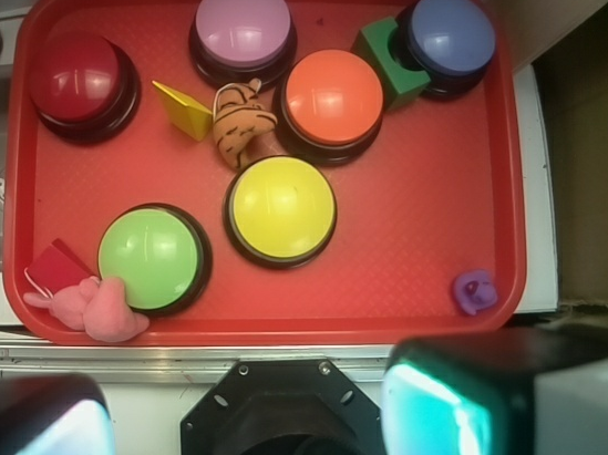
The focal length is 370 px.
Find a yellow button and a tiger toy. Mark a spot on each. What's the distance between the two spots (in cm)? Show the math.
Yellow button: at (281, 207), depth ~ 25.5 cm
Tiger toy: at (240, 122), depth ~ 24.5 cm
Gap across the image ~ 6.3 cm
Depth gap = 25.5 - 24.5 = 1.0 cm
Straight-line distance = sqrt(gap across the image**2 + depth gap**2) = sqrt(6.3**2 + 1.0**2) = 6.4 cm
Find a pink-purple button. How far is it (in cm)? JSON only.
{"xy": [240, 29], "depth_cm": 25.7}
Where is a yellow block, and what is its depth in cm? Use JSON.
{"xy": [185, 109], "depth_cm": 23.6}
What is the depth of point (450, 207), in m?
0.29
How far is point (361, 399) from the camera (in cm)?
26.0
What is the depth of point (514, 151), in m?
0.28
